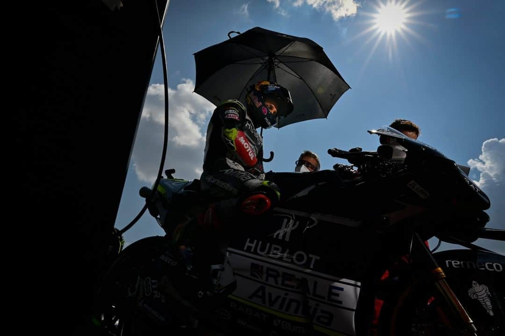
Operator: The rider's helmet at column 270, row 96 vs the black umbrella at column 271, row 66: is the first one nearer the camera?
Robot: yes
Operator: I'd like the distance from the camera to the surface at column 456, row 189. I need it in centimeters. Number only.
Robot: 113.2
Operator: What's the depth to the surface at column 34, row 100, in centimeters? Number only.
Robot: 68.2
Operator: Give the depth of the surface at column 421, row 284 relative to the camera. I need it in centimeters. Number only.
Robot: 108.2
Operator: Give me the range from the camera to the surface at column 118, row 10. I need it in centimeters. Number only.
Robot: 75.5
